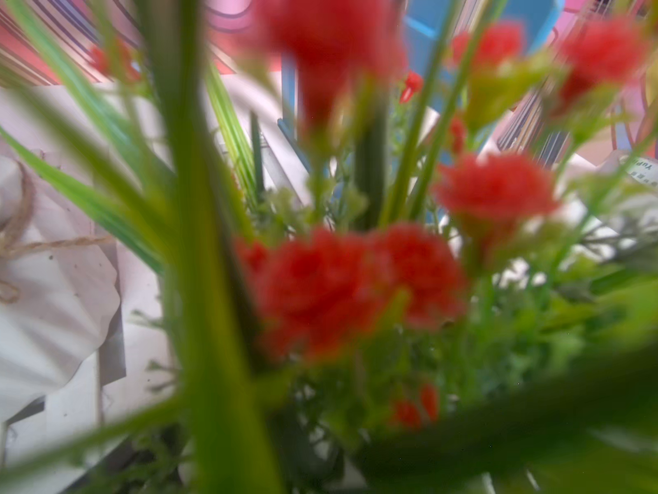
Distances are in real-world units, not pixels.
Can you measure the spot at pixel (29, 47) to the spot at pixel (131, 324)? Approximately 35.1 cm
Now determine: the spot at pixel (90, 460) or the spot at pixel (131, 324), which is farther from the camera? The spot at pixel (131, 324)
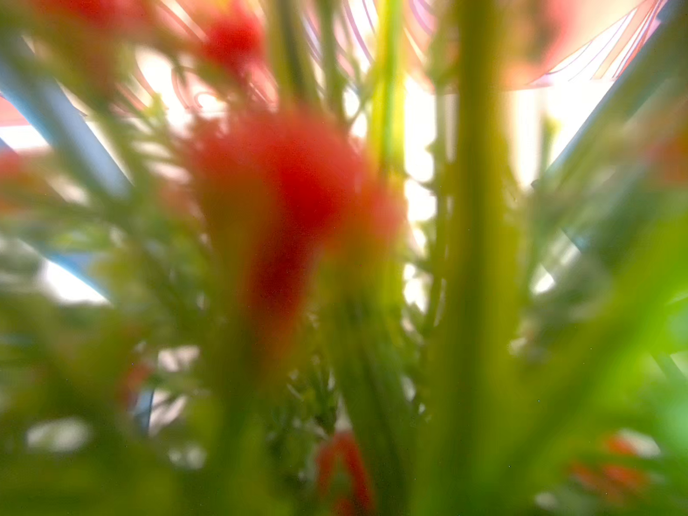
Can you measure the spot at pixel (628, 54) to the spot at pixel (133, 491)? Approximately 64.2 cm
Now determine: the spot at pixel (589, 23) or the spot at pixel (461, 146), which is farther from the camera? The spot at pixel (589, 23)
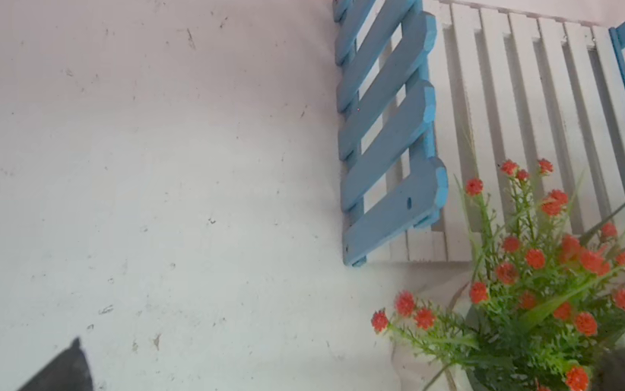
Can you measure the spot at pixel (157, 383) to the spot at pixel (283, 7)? Approximately 26.7 cm
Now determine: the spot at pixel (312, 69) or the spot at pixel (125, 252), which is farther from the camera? The spot at pixel (312, 69)
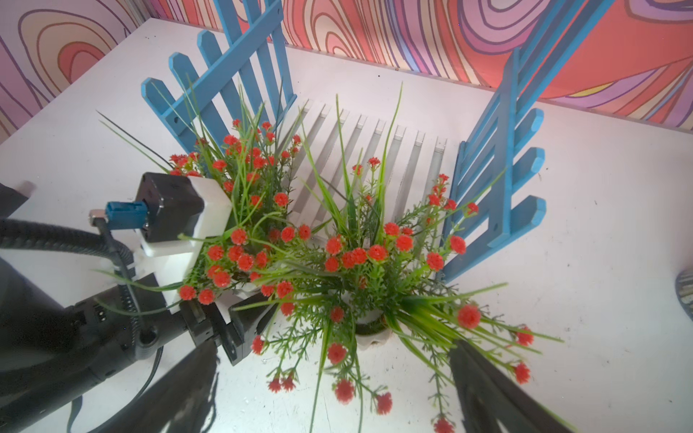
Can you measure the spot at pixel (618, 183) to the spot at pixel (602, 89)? Approximately 17.4 cm
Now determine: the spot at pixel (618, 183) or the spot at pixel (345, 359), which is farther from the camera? The spot at pixel (618, 183)
